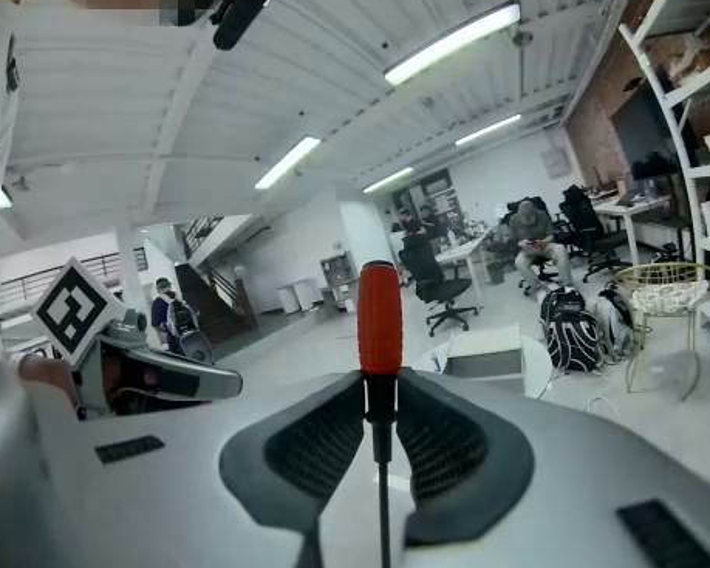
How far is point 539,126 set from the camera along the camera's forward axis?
126.85 inches

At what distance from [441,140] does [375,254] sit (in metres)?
2.63

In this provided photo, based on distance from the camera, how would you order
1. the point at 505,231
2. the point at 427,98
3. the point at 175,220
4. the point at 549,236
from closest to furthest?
the point at 549,236
the point at 427,98
the point at 175,220
the point at 505,231

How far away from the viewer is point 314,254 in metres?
4.88

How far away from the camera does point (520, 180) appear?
151.81 inches

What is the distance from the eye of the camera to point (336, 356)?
2.86 metres

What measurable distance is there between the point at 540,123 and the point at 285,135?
4.94 meters

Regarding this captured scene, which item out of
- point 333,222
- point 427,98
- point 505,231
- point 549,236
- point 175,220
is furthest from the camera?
point 333,222

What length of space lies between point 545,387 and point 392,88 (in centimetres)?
292.2

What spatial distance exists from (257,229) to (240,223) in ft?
3.09

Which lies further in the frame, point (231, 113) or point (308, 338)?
point (308, 338)

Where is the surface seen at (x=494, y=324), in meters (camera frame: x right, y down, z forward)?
(1.377, 0.435, 2.093)

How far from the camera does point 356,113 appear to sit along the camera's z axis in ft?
7.80

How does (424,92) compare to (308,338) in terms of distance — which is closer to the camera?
(424,92)

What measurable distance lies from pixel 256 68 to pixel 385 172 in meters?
3.32

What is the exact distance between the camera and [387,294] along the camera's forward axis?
0.11 m

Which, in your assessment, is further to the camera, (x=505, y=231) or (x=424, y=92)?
(x=505, y=231)

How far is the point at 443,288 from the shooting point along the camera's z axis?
7.996ft

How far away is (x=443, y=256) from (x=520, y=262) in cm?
104.4

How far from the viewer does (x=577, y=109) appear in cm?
221.5

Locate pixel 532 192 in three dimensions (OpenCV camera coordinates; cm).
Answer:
(369.9, -184.7, 378.9)

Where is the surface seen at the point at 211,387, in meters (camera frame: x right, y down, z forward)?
(-0.137, 0.100, 0.203)

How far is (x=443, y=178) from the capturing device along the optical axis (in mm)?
4356
